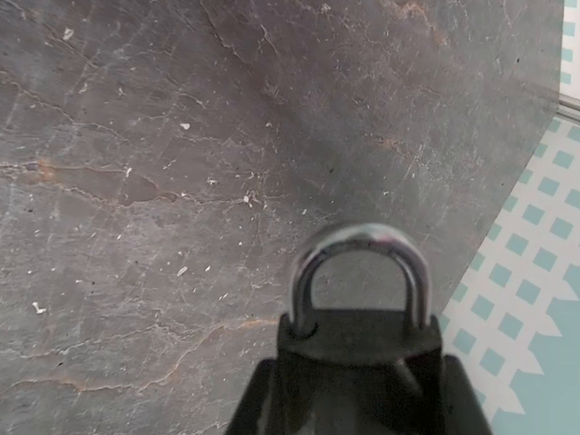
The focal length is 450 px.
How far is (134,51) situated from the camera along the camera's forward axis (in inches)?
8.17

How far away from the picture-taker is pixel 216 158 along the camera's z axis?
270mm

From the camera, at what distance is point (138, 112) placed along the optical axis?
0.224 metres

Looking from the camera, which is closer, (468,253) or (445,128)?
(445,128)

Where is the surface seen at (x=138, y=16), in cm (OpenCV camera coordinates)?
(-6.7, -8.5, 20.0)

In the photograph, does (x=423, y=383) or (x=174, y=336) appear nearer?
(x=423, y=383)

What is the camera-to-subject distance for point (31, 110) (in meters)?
0.193

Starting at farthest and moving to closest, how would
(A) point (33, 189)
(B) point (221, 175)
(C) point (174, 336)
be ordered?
(C) point (174, 336) → (B) point (221, 175) → (A) point (33, 189)

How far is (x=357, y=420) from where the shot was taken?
0.083 m

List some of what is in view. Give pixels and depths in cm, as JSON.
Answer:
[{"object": "silver-shackled padlock", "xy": [360, 236], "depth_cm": 7.9}]

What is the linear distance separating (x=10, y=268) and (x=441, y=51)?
0.353 m

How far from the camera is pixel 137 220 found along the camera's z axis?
253mm

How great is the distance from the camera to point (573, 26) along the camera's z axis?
634 mm

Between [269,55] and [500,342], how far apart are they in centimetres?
64.2

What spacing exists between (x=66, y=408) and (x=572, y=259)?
0.729 meters

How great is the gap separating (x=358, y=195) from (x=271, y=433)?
0.324 metres

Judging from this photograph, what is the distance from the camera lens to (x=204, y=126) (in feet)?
0.828

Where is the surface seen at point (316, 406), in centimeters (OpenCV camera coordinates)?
(0.6, 3.1, 9.0)
